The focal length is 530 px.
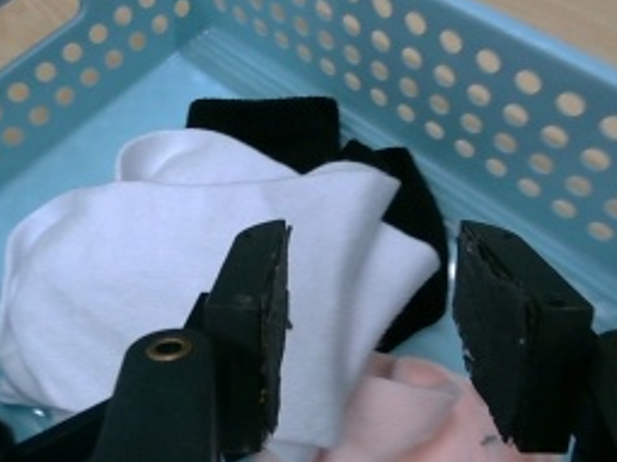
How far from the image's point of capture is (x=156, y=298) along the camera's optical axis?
177mm

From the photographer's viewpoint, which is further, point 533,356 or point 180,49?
point 180,49

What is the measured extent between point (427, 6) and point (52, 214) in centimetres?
15.7

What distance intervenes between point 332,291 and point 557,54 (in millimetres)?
97

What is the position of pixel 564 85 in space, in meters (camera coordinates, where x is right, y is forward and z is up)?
(0.079, 0.158, 0.045)

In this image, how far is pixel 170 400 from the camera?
0.062 metres

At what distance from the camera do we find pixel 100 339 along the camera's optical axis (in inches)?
7.15

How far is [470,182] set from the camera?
0.222 meters

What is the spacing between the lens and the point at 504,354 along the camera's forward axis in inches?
3.17

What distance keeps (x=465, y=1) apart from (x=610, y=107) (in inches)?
2.23

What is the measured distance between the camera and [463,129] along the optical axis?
0.203 metres

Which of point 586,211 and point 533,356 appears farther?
point 586,211

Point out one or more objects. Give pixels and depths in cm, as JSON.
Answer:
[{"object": "white sock", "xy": [177, 255], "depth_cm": 17.8}]

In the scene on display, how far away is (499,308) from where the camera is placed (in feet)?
0.268

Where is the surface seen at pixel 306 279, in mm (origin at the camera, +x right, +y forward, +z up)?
(-1, 158, -15)

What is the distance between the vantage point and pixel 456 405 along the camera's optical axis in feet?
0.545
